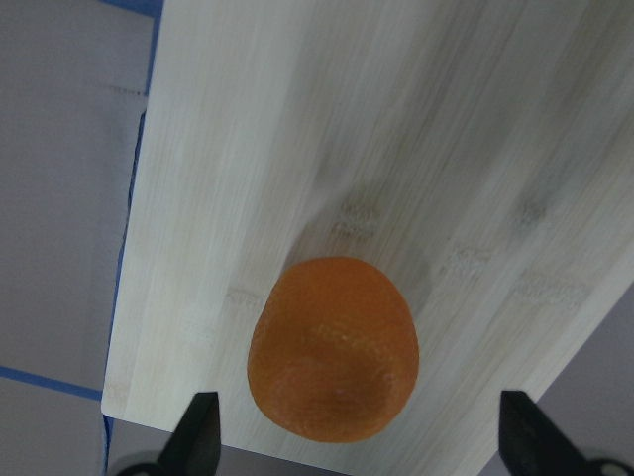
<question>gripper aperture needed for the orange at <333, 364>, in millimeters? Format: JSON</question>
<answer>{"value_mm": 64}</answer>
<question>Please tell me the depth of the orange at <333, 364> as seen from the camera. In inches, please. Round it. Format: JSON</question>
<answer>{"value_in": 6}</answer>
